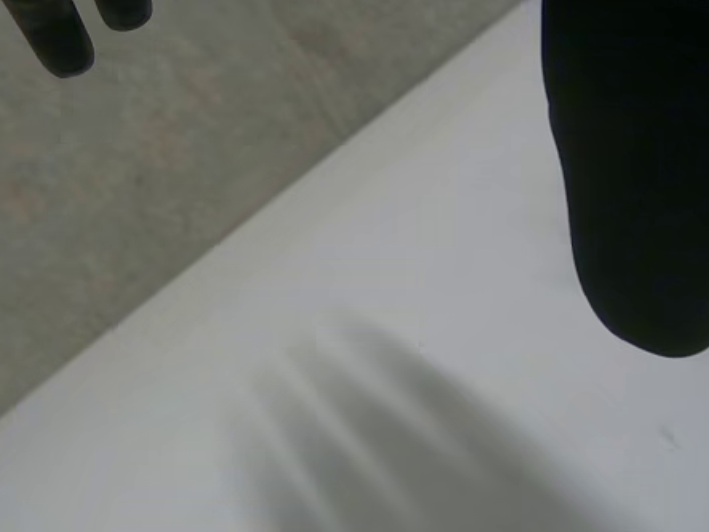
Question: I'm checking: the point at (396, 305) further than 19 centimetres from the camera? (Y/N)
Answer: Y

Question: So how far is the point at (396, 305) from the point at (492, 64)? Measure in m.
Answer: 0.356

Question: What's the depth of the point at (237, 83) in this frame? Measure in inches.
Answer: 24.7

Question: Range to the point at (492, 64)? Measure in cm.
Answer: 60.0

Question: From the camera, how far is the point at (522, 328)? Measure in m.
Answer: 0.266

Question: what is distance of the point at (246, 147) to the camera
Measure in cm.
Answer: 64.5

